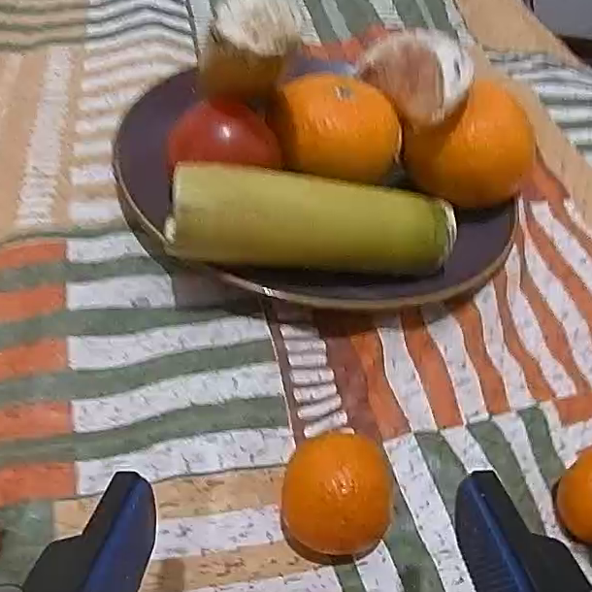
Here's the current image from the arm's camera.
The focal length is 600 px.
The real width of the small orange near (336, 495) is roughly 3.1 cm.
In terms of distance to the camera, between the small orange near (336, 495) and the red fruit near (222, 132) the larger belongs to the red fruit.
In camera coordinates, the dark round plate near (142, 180) has a depth of 24.2 cm.
